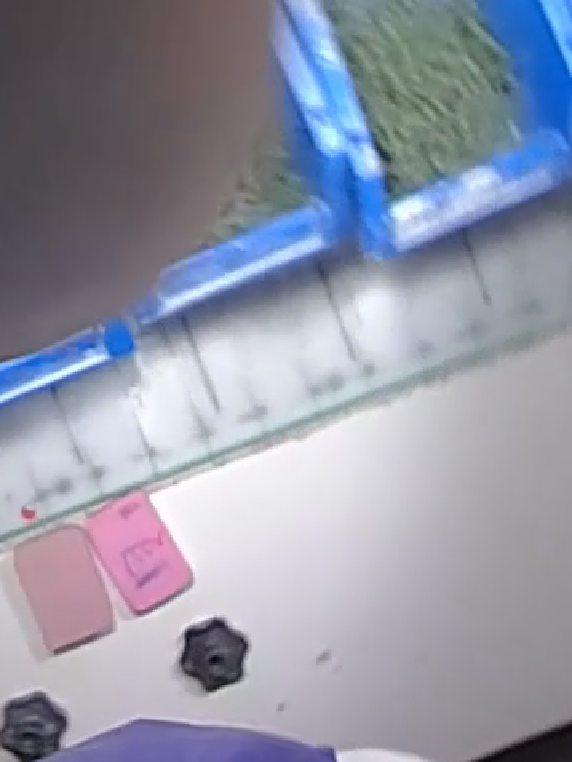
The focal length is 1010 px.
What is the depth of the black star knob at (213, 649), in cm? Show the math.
Edges: (212, 617), (212, 692)
Actual size ≈ 4.9 cm
Apparent size = 692 - 617 = 75 px
Distance from the camera = focal length · actual size / apparent size = 1010 · 4.9 / 75 = 66.0 cm
